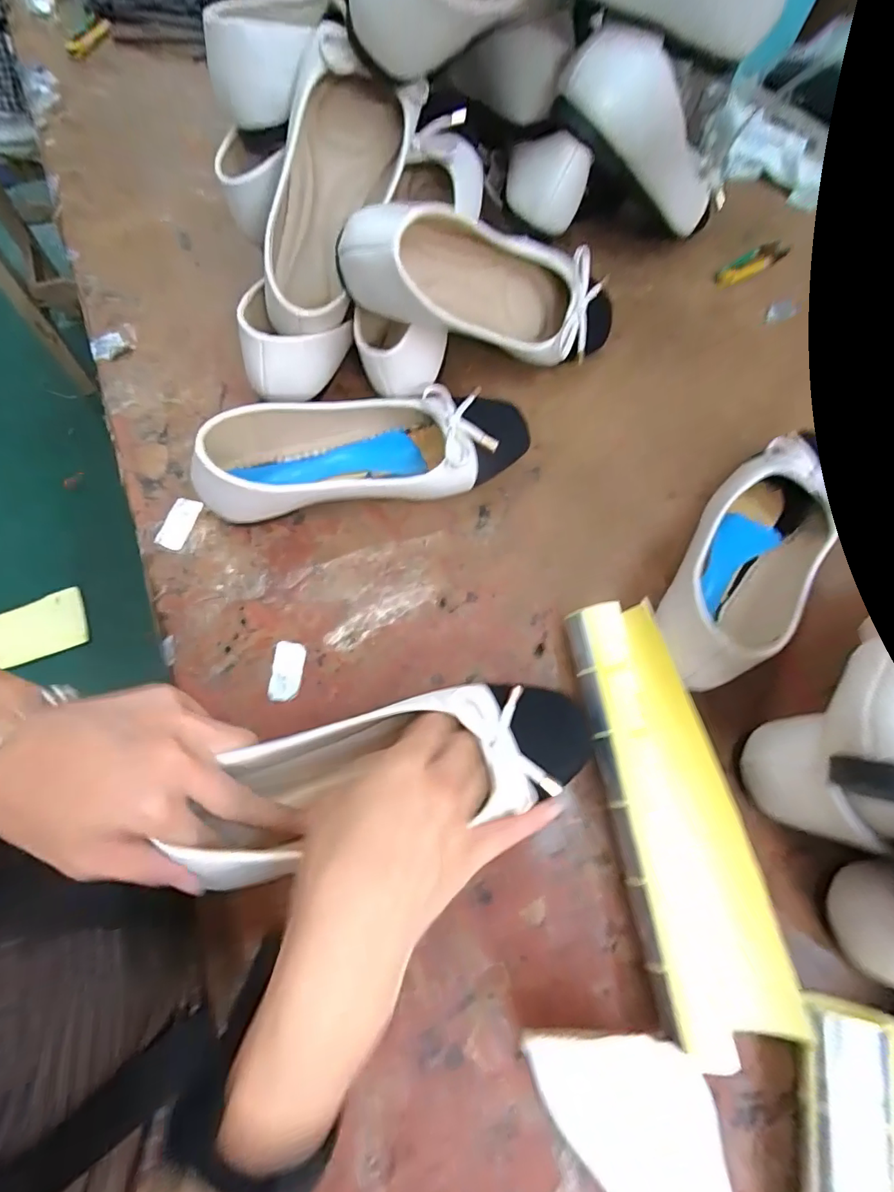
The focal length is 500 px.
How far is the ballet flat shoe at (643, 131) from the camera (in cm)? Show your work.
Edges: (570, 57), (711, 198)
Real size parallel to the image plane ~ 17.0 cm
Size in the image = sqrt((711 - 570)**2 + (198 - 57)**2) = 199 px
Depth = focal length * real size / size in the image = 500 * 17.0 / 199 = 42.7 cm
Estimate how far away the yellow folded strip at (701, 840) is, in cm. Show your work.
Edges: (579, 609), (739, 1070)
Real size parallel to the image plane ~ 30.4 cm
Size in the image = sqrt((739 - 579)**2 + (1070 - 609)**2) = 488 px
Depth = focal length * real size / size in the image = 500 * 30.4 / 488 = 31.1 cm
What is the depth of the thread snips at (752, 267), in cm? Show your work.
Edges: (716, 284), (787, 246)
Real size parallel to the image plane ~ 8.4 cm
Size in the image = sqrt((787 - 716)**2 + (284 - 246)**2) = 81 px
Depth = focal length * real size / size in the image = 500 * 8.4 / 81 = 51.9 cm
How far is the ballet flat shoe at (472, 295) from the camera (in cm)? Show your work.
Edges: (338, 241), (611, 322)
Real size parallel to the image plane ~ 21.9 cm
Size in the image = sqrt((611 - 338)**2 + (322 - 241)**2) = 285 px
Depth = focal length * real size / size in the image = 500 * 21.9 / 285 = 38.4 cm
